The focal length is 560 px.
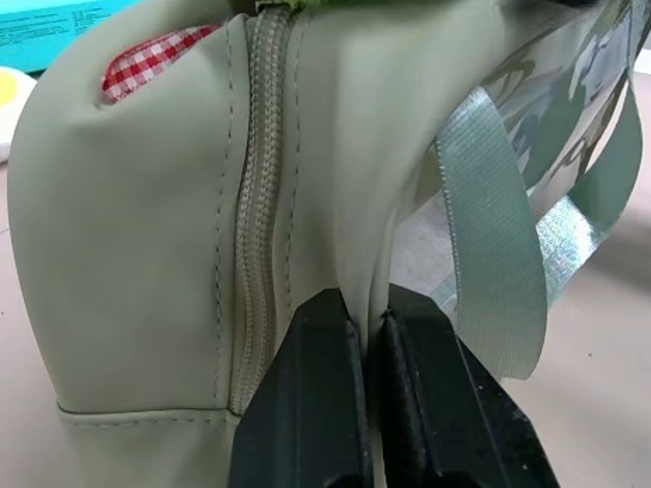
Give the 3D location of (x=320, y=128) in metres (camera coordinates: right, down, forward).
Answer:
(-0.001, -0.019, 0.093)

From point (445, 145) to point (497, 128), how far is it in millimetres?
13

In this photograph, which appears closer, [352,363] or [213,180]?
[352,363]

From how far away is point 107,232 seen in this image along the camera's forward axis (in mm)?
102

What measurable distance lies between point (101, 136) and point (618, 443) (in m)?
0.209

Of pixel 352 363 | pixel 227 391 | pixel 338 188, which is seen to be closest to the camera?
pixel 352 363

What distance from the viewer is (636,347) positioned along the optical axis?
0.252 metres

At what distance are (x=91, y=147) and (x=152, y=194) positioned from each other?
0.042 ft

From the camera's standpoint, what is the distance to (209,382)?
0.376 feet

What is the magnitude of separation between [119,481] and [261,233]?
7.4 centimetres

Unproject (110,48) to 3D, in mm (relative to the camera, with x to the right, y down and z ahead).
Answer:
(-41, -37, 105)

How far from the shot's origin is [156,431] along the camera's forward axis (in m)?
0.120

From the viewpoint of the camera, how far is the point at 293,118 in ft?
0.311

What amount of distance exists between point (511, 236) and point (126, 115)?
0.076m

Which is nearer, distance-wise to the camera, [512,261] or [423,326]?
[423,326]

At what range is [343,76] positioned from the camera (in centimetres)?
9.0

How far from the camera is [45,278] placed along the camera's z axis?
10.5 cm

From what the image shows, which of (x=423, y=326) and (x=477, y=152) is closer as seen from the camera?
(x=423, y=326)

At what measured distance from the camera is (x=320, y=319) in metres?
0.085

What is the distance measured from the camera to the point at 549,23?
11.2 centimetres

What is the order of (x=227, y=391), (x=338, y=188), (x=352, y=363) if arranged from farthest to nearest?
(x=227, y=391) > (x=338, y=188) > (x=352, y=363)

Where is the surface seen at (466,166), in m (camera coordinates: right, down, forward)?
(0.025, -0.014, 0.102)
